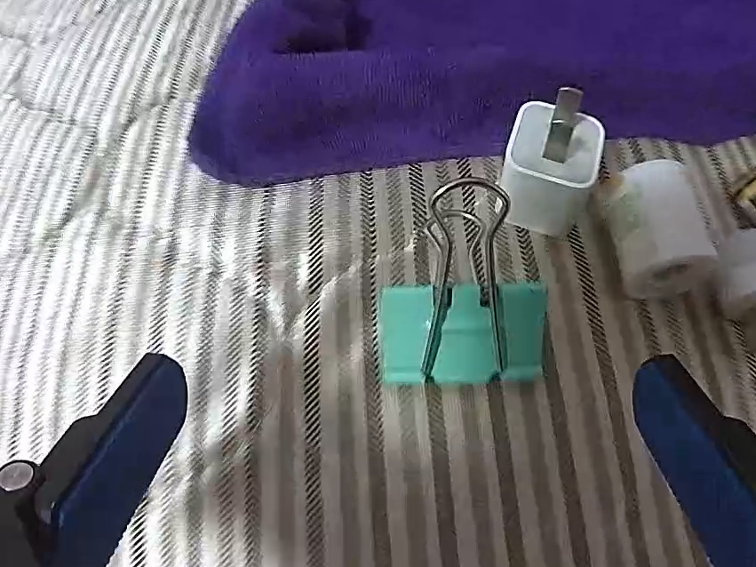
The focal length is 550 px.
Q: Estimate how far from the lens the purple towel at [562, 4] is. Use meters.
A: It's roughly 0.226 meters from the lens.
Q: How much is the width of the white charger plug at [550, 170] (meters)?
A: Around 0.027 meters across.
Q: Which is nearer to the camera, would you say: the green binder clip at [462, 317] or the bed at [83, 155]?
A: The green binder clip, it seems.
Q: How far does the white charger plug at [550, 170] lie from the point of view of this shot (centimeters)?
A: Roughly 14.6 centimeters.
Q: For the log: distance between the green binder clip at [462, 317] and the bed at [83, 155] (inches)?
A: It's about 6.2 inches.
